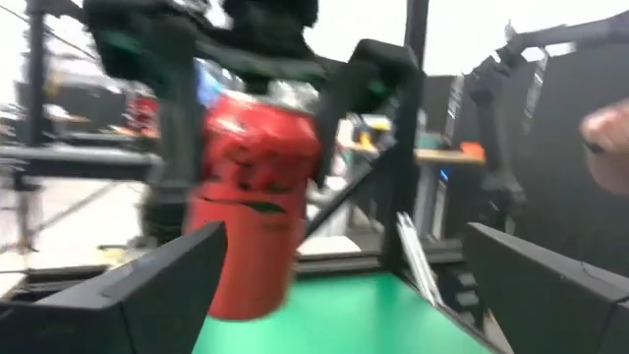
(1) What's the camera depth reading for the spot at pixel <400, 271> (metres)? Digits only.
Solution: 0.549
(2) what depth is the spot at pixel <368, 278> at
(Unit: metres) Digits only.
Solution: 0.533
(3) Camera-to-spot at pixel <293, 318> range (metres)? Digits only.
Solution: 0.405
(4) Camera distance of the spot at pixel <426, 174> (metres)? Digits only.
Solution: 2.451
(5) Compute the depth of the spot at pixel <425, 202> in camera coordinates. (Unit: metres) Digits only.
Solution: 2.471
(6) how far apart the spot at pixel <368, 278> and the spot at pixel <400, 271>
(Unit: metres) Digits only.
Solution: 0.061
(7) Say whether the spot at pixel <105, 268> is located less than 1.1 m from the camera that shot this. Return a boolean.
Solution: True
